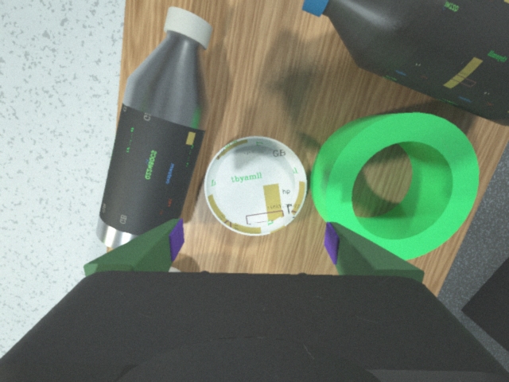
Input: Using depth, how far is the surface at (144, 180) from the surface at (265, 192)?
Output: 4.1 inches
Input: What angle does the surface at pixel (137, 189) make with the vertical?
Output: 86°
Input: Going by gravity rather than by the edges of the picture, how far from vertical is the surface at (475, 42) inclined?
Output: 73°
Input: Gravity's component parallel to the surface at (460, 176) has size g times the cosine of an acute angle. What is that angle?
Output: 90°
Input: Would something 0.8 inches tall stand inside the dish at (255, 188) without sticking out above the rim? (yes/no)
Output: no
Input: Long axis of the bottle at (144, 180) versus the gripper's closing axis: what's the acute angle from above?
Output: 72°
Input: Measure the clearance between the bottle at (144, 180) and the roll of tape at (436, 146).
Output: 3.8 inches
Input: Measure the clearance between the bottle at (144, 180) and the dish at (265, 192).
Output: 0.5 inches
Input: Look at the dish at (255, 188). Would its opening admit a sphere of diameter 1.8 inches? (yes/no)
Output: yes
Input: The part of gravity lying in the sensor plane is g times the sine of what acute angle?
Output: 15°
